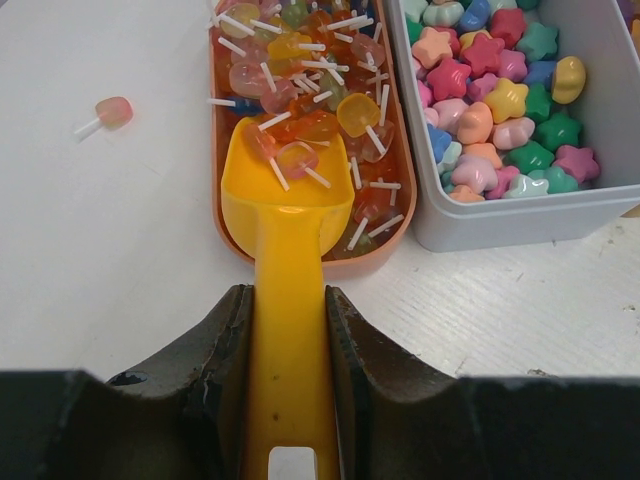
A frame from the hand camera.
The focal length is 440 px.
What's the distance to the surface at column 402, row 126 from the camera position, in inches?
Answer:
8.7 in
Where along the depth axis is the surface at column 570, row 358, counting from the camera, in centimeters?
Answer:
22.3 cm
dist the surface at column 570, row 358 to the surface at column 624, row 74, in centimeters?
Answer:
13.9 cm
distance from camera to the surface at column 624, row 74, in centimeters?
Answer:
21.2 cm
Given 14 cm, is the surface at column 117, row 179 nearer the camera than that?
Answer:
no
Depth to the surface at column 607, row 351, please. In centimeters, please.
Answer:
22.2 cm
